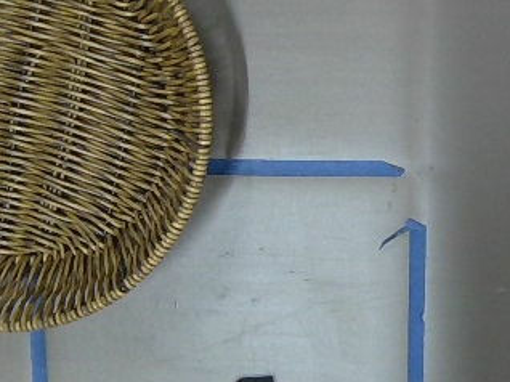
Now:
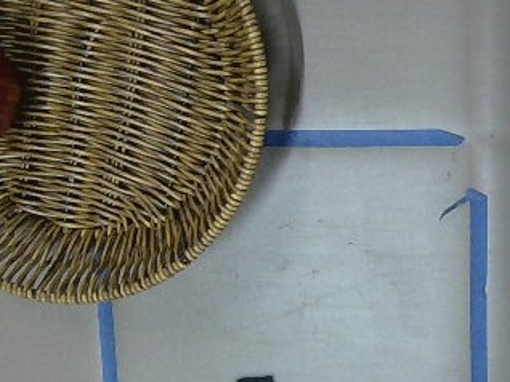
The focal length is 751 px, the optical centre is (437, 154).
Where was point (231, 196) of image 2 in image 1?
[172, 225]
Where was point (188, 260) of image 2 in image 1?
[127, 288]
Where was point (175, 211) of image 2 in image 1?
[114, 238]
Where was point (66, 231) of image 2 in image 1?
[0, 258]
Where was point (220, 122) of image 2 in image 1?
[162, 150]
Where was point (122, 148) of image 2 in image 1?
[61, 174]
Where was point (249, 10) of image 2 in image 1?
[195, 42]
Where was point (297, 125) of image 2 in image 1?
[240, 155]
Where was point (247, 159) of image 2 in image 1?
[190, 188]
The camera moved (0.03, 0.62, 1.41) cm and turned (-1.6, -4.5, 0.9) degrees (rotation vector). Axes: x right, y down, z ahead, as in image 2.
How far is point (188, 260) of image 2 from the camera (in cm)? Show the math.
In image 1: (127, 288)
Lens distortion: small
Without the rotation = (127, 288) rotated by (1.6, 4.5, -0.9) degrees = (197, 267)
Disparity in x = 197 - 188 = 9 px, too small to triangulate
Estimated depth ≈ 42.5 cm
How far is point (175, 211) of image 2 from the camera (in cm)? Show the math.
In image 1: (114, 238)
Lens distortion: small
Without the rotation = (114, 238) rotated by (1.6, 4.5, -0.9) degrees = (184, 219)
Disparity in x = 184 - 175 = 9 px, too small to triangulate
Estimated depth ≈ 44.9 cm
